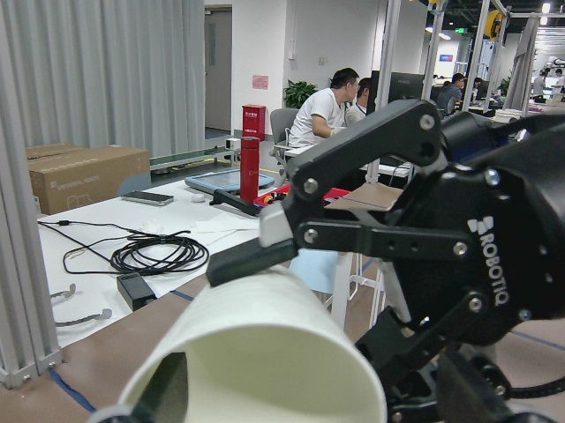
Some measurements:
Prompt: How far into the scene is pixel (419, 382), counting from the camera (mm)? Roughly is fine.
Response: 194 millimetres

Prompt: Guess how far pixel (92, 369) is from the lens. Answer in mm. Roughly is fine.
Response: 519 millimetres

Prompt: Distance of pixel (545, 196) from the lens (mm)? Roughly is fine.
Response: 148 millimetres

Prompt: From this vantage point, how far off is pixel (378, 309) (mm)? Roughly is fine.
Response: 679 millimetres

Prompt: please estimate depth for pixel (496, 259)
Answer in mm. Roughly is fine.
Response: 167 millimetres

Prompt: Checking: how far is pixel (378, 309) from pixel (450, 199) (mm)? Roughly is fine.
Response: 552 millimetres

Prompt: What depth would a depth sensor at the camera report for pixel (450, 199) (mm)? Roughly is fine.
Response: 162 millimetres

Prompt: If I'm looking through this camera, how far away is pixel (537, 166) (mm)? Roughly is fine.
Response: 156 millimetres

